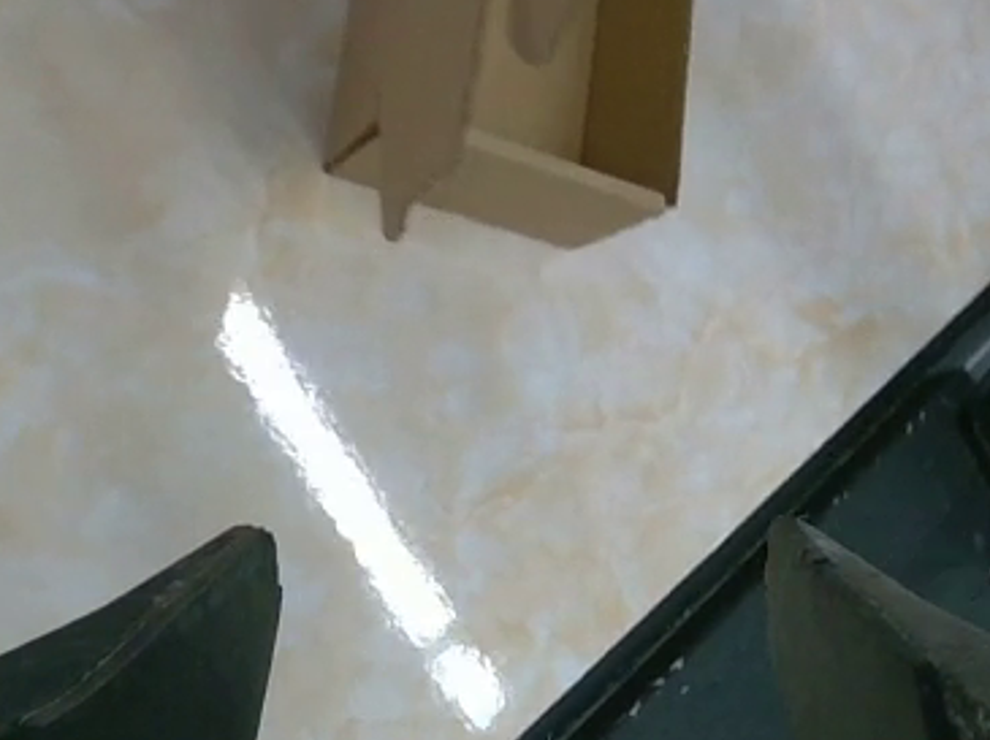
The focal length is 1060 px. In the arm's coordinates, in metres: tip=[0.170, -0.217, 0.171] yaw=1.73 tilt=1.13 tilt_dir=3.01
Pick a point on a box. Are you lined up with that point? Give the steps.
Box: pixel (511, 88)
Where the gripper would land if lowered vertically: (214, 576)
Offset right in the picture: about 0.088 m
Offset up in the picture: about 0.163 m
Picture right, in the arm's axes = (cos(yaw), sin(yaw)) = (cos(1.73), sin(1.73)) = (-0.159, 0.987)
Picture up, in the arm's axes = (-sin(yaw), cos(yaw)) = (-0.987, -0.159)
Move = offset right * picture right + offset up * picture up = 0.088 * (-0.159, 0.987) + 0.163 * (-0.987, -0.159) = (-0.175, 0.061) m
Target = tip + move = (0.170, -0.217) + (-0.175, 0.061) = (-0.005, -0.156) m
Length of the move = sqrt((-0.175)^2 + 0.061^2) = 0.185 m
Lined up (within 0.02 m)? 0.185 >= 0.02, so no
